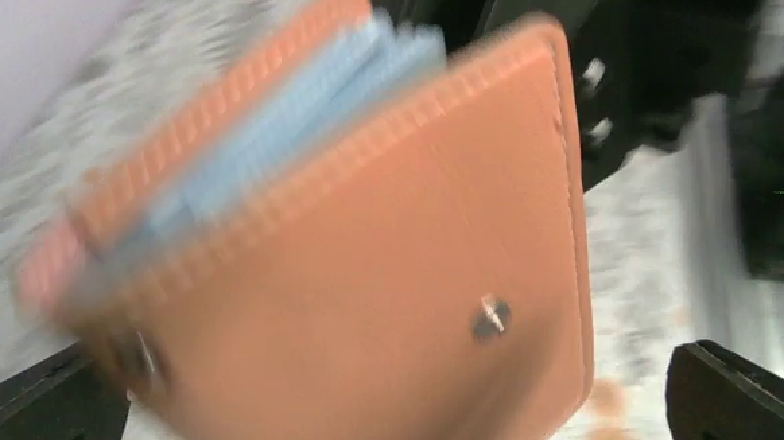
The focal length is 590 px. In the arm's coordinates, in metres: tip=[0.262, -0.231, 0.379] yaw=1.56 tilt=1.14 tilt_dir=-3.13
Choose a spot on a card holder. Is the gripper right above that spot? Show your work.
Card holder: at (346, 333)
Where the gripper would land: (397, 373)
Offset right in the image ≈ -0.007 m
Offset up in the image ≈ 0.002 m
Image right, in the arm's axes = (cos(yaw), sin(yaw)) = (cos(1.56), sin(1.56)) = (0.011, 1.000)
Image up, in the arm's axes = (-sin(yaw), cos(yaw)) = (-1.000, 0.011)
Move = offset right × image right + offset up × image up = -0.007 × (0.011, 1.000) + 0.002 × (-1.000, 0.011) = (-0.002, -0.007) m
New position = tip + move = (0.262, -0.231) + (-0.002, -0.007) = (0.260, -0.238) m
Length of the move = √((-0.002)² + (-0.007)²) = 0.007 m
Lined up (within 0.02 m)? 0.007 < 0.02, so yes
